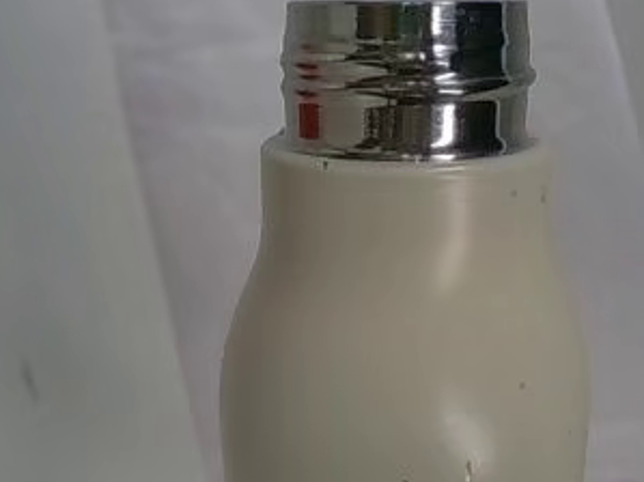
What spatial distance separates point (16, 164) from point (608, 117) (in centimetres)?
35.4

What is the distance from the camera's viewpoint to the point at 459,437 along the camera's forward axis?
129mm

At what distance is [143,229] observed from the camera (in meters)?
0.517

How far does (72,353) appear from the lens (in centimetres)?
39.8

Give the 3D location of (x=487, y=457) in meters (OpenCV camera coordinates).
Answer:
(0.026, 0.034, 0.130)

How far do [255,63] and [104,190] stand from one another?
0.534 ft

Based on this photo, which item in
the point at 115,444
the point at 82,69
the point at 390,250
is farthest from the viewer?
the point at 82,69

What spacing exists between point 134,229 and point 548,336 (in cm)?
39.9

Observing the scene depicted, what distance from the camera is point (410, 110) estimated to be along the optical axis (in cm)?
12.5

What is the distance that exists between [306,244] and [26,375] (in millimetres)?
263

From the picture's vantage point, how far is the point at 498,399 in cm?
13.0

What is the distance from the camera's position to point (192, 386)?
573mm

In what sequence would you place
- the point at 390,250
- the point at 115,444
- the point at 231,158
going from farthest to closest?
the point at 231,158
the point at 115,444
the point at 390,250

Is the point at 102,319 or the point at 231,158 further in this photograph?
the point at 231,158

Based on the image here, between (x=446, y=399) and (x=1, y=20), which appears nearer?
(x=446, y=399)

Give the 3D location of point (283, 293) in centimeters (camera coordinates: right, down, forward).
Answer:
(-0.6, 0.9, 13.7)

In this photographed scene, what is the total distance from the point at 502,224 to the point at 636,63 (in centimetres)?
73.0

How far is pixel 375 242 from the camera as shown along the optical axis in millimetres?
127

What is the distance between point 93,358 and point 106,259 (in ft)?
0.217

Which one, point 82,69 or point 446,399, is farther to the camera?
point 82,69

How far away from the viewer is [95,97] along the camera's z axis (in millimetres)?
507

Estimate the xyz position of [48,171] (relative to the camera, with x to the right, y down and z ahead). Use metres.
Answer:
(-0.133, -0.033, 0.427)

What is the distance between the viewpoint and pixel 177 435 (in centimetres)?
48.2
